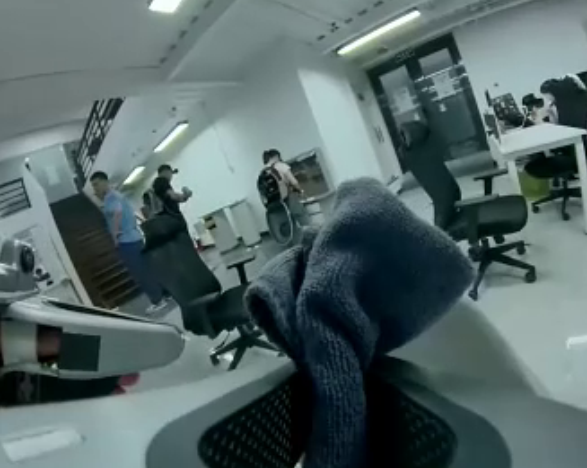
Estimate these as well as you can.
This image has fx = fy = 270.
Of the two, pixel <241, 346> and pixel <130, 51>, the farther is pixel <130, 51>.
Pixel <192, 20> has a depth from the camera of 2.19 m.
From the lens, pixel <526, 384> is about 0.30 m away.
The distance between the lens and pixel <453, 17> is 3.18 m.
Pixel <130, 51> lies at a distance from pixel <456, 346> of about 3.36 m.
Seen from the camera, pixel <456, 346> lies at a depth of 0.42 m.
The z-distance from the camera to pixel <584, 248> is 1.19 m.
